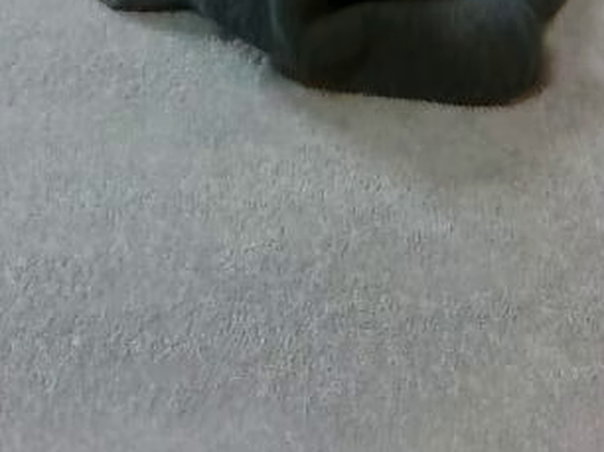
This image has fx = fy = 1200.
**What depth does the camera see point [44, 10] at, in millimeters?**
593 millimeters.

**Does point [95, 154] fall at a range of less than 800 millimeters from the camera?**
Yes.

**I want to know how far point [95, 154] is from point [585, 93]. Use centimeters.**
20.6 centimeters.

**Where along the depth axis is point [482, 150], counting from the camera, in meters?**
0.486 meters.

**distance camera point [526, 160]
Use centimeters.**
48.0 centimeters.

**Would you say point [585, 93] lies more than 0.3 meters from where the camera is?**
Yes.

